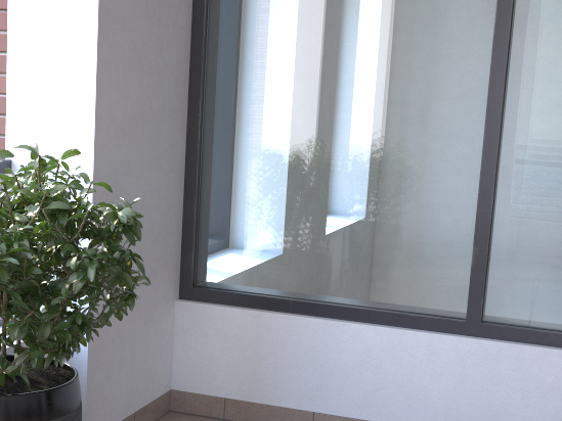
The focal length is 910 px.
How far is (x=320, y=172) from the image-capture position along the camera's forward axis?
375 centimetres

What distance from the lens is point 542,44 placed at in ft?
11.3

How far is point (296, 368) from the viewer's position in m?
3.78

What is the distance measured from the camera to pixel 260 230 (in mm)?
3848

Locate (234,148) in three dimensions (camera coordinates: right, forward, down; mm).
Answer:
(-194, 3853, -260)

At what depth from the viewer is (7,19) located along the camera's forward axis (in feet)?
10.5

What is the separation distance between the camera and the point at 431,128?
3.60m

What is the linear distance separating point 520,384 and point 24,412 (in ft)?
6.48

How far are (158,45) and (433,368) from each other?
1673mm

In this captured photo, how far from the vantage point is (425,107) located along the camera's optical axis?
3.60 m

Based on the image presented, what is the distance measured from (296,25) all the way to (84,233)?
1625 millimetres

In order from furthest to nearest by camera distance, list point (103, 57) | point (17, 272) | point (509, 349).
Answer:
point (509, 349) → point (103, 57) → point (17, 272)

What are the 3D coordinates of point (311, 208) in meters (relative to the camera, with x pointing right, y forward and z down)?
(0.13, 3.77, -0.01)

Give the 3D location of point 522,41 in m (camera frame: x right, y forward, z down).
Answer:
(0.92, 3.47, -0.64)

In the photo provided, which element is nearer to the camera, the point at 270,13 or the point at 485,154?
the point at 485,154

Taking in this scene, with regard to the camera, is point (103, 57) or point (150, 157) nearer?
point (103, 57)

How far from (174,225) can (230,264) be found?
29cm

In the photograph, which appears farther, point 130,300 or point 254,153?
point 254,153

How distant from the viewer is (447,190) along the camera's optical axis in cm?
360

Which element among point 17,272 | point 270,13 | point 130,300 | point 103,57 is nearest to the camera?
point 17,272

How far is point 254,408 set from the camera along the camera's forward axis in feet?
12.6

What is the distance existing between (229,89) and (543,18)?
128cm

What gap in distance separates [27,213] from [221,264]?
57.0 inches
